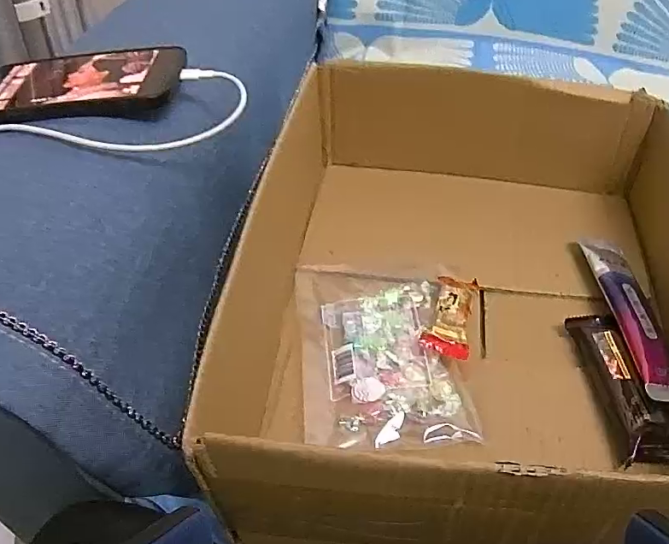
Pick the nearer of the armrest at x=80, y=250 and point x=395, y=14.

the armrest at x=80, y=250

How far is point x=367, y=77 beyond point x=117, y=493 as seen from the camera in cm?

17.1 centimetres

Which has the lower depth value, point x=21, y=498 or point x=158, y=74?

point x=21, y=498

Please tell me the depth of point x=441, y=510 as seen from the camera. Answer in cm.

26.4 centimetres

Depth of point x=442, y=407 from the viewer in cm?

36.8 centimetres

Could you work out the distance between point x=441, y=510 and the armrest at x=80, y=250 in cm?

23.1 centimetres

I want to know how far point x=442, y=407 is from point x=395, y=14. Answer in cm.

55.2 centimetres

